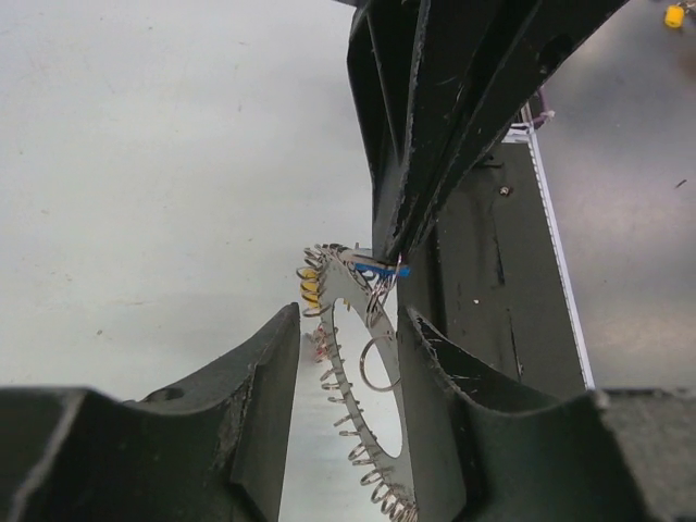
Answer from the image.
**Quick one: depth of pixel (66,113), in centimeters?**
approximately 43.4 cm

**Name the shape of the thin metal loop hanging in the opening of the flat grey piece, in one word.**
Ring

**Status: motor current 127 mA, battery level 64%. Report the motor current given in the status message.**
The motor current is 127 mA.

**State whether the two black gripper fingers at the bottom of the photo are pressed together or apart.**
The two black gripper fingers are apart.

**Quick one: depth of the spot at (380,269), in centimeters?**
approximately 15.6 cm

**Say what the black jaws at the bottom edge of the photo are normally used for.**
They are normally used for gripping and holding objects.

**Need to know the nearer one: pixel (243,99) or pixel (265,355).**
pixel (265,355)

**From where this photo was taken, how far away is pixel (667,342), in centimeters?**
approximately 39.4 cm

